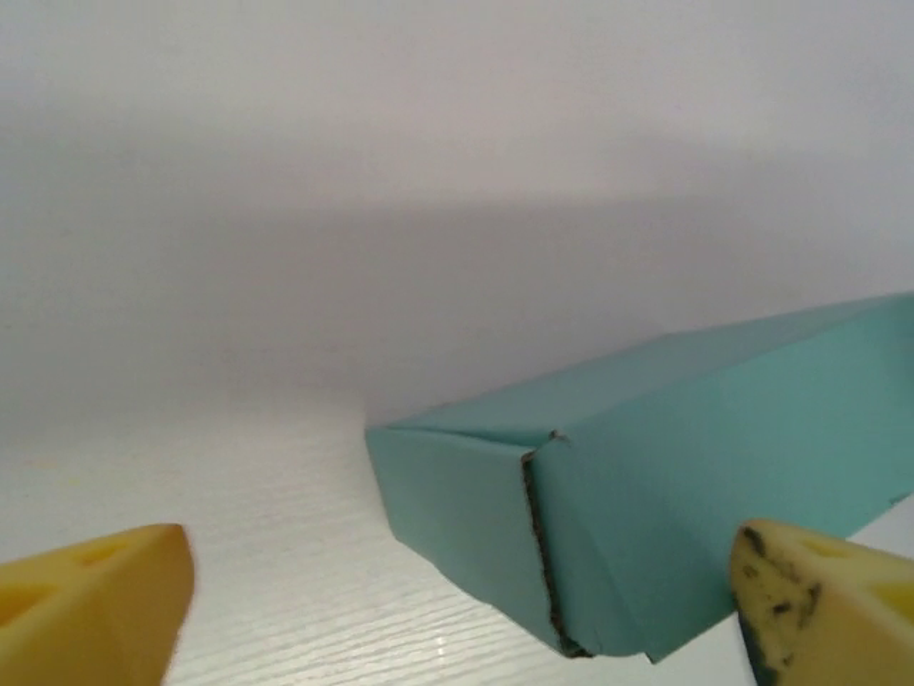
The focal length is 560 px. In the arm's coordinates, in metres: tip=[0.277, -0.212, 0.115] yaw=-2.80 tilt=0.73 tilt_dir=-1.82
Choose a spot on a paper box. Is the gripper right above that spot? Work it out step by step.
Paper box: at (643, 486)
Spot straight below the gripper: (325, 486)
Offset right in the picture ≈ 0.033 m
Offset up in the picture ≈ 0.009 m
Picture right, in the arm's axes = (cos(yaw), sin(yaw)) = (cos(-2.80), sin(-2.80)) = (-0.942, -0.335)
Picture up, in the arm's axes = (-sin(yaw), cos(yaw)) = (0.335, -0.942)
Move = offset right × picture right + offset up × picture up = 0.033 × (-0.942, -0.335) + 0.009 × (0.335, -0.942) = (-0.028, -0.020) m
Goal = tip + move = (0.277, -0.212) + (-0.028, -0.020) = (0.249, -0.232) m
Distance to move = √((-0.028)² + (-0.020)²) = 0.034 m
Lined up (within 0.02 m)? 0.034 ≥ 0.02, so no
